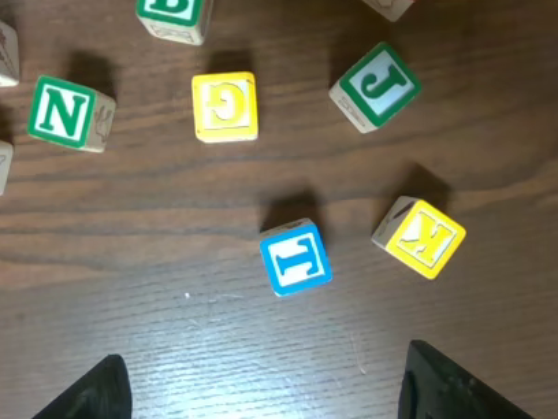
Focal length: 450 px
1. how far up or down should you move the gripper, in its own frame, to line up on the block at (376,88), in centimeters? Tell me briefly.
Move the gripper 4.3 centimeters up.
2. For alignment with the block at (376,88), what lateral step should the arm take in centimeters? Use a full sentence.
The side-to-side move that centers the gripper on the block at (376,88) is 5.7 centimeters right.
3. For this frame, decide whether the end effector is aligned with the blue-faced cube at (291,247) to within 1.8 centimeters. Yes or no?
no
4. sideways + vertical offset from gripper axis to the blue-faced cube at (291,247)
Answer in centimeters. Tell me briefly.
Go 1.7 centimeters right and 3.0 centimeters down.
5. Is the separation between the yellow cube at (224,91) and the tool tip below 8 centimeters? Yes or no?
no
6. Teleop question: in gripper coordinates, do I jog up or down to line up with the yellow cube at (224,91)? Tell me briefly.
It's up in the gripper's frame.
